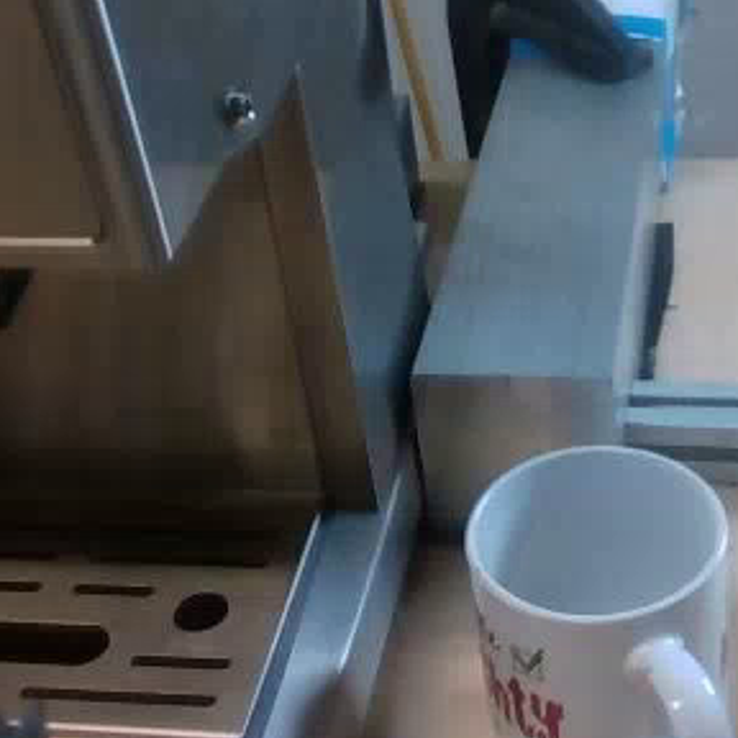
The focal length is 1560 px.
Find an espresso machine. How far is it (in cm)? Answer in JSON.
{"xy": [44, 459], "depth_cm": 58.3}
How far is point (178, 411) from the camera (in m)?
0.558
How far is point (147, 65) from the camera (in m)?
0.371
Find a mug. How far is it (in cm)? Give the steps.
Pixel: (598, 541)
Endpoints: (482, 660), (726, 648)
Apparent size = sqrt((726 - 482)^2 + (660 - 648)^2) = 244 px
Actual size ≈ 7.6 cm
Depth = focal length * actual size / apparent size = 1560 * 7.6 / 244 = 48.6 cm
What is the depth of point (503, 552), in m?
0.514
